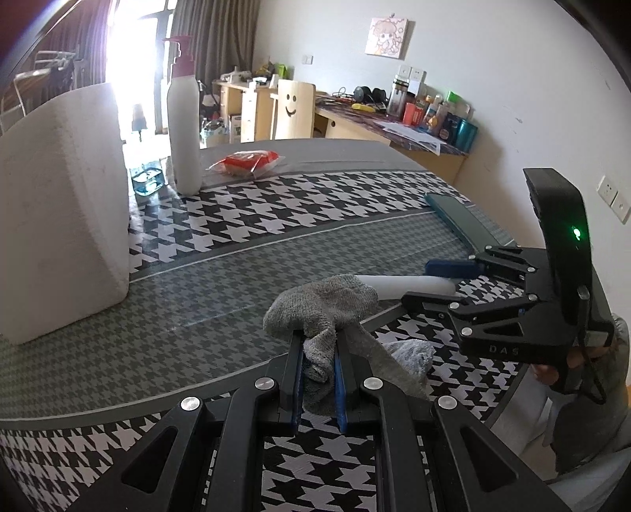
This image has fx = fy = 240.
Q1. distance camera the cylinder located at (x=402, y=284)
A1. 7.5 inches.

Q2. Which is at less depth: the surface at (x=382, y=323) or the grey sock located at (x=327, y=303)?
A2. The grey sock located at (x=327, y=303).

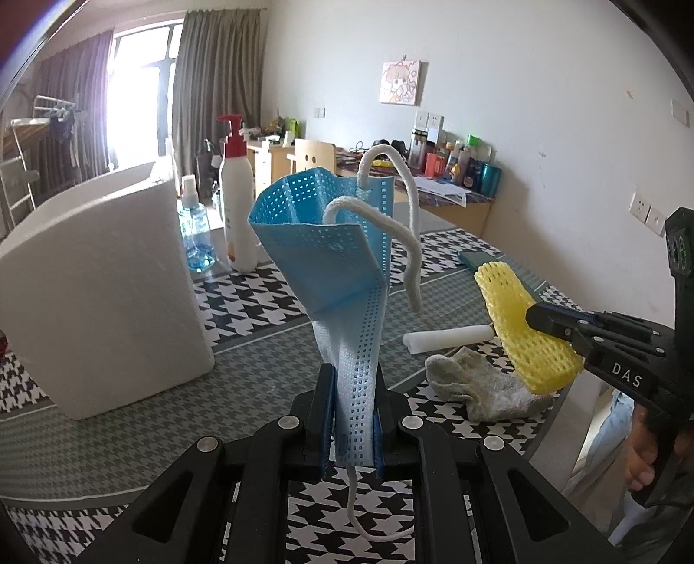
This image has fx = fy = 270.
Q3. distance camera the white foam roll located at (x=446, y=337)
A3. 10.2 inches.

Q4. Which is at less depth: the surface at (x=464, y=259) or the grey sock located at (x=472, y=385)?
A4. The grey sock located at (x=472, y=385).

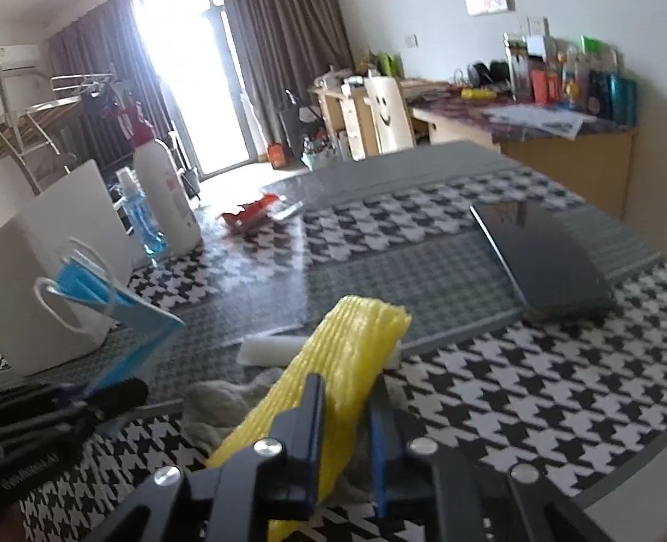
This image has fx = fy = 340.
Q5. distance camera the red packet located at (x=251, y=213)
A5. 15.3 inches.

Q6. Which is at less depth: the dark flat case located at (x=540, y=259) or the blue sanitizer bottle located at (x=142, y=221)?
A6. The dark flat case.

